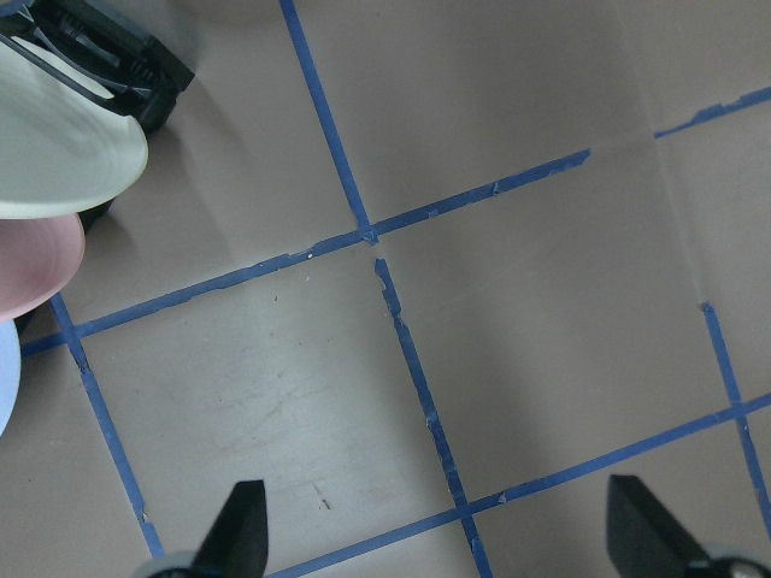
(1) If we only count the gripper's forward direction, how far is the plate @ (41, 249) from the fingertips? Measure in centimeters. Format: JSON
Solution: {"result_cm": 19.9}
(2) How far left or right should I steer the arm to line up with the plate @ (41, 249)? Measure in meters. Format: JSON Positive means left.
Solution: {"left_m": 0.232}
